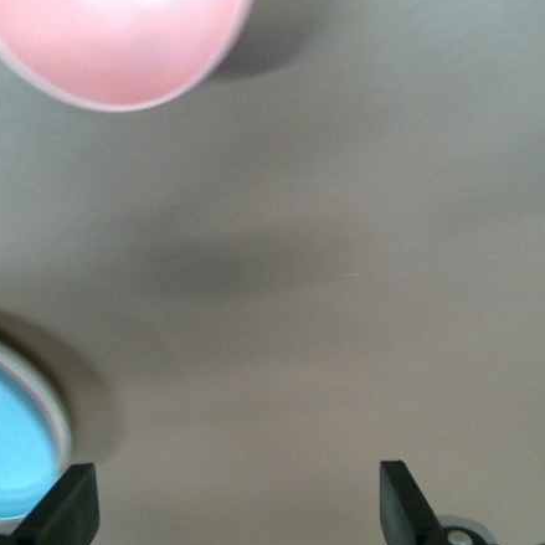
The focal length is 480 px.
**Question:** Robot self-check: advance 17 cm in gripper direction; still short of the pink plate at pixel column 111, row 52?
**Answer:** no

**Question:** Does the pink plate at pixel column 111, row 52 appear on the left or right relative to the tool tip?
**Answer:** left

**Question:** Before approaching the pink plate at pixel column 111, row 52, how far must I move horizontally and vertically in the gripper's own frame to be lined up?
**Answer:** 7.2 cm left, then 17.4 cm up

